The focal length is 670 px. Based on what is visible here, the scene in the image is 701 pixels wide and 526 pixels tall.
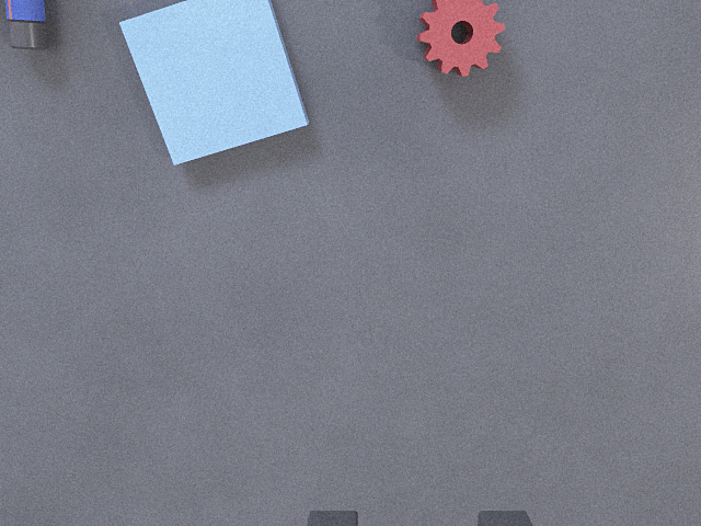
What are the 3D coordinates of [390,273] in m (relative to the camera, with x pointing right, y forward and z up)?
(0.020, 0.326, -0.005)

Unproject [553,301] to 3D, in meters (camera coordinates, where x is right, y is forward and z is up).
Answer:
(0.100, 0.329, -0.019)

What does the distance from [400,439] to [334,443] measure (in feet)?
0.114

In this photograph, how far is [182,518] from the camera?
37.4 cm

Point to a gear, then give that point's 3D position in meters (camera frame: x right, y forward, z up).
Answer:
[474, 37], at (0.051, 0.274, 0.092)

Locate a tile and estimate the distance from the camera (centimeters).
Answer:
[215, 75], 28.9 centimeters

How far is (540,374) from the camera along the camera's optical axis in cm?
34.1

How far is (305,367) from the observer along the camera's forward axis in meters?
0.343

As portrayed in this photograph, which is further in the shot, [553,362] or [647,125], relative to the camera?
[553,362]

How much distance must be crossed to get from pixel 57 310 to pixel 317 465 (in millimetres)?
155

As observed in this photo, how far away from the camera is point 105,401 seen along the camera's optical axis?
13.85 inches

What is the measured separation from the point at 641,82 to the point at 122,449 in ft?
1.034

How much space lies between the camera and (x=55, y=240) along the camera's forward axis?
0.325 meters

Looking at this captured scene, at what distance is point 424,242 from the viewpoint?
1.052ft

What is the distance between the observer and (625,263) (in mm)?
322

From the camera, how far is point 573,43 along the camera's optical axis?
29.1cm

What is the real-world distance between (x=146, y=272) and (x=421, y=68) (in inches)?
6.38

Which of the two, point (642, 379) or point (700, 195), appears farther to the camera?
point (642, 379)
